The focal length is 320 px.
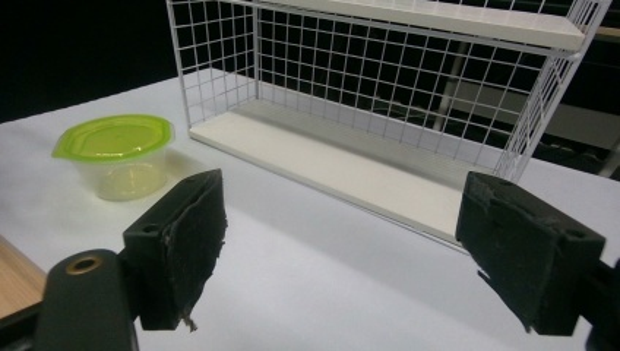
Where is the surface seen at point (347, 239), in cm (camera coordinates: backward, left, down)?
(-31.4, -3.7, 6.3)

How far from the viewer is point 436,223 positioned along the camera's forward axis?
322mm

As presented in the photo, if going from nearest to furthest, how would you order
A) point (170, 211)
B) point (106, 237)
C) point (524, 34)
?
point (170, 211) < point (524, 34) < point (106, 237)

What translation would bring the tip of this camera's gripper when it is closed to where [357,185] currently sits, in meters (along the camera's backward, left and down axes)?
(-0.257, -0.047, 0.005)

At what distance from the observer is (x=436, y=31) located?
9.50 inches

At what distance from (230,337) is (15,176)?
0.33 meters

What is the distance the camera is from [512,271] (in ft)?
0.24

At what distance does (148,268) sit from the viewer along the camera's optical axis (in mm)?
69

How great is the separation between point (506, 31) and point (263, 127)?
0.33 m

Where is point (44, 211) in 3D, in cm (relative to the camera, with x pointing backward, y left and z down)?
(-31.8, 26.7, 3.7)

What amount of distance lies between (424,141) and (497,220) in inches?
17.09

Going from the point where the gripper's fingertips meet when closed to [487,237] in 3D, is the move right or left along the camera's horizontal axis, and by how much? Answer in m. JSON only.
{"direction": "right", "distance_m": 0.036}

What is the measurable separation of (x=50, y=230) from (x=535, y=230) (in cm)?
37.4

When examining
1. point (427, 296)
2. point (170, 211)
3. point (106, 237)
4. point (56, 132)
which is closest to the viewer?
point (170, 211)

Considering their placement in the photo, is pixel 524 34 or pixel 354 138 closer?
pixel 524 34

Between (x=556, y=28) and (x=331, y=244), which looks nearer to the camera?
(x=556, y=28)

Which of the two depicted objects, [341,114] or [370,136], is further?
[341,114]

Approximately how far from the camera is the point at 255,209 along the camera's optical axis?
1.118 feet

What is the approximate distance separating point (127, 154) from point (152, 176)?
43mm

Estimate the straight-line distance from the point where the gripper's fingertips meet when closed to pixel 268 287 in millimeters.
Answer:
178

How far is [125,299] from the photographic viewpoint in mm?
55

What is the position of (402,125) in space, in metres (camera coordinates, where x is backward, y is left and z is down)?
(-0.531, -0.156, -0.084)

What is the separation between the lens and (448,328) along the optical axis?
0.24 meters

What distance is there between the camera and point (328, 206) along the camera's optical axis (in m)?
0.35

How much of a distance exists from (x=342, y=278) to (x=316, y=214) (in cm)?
8.4

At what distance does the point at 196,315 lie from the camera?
9.39 inches

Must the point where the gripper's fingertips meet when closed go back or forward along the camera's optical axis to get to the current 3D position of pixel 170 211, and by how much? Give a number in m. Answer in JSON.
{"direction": "back", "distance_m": 0.037}
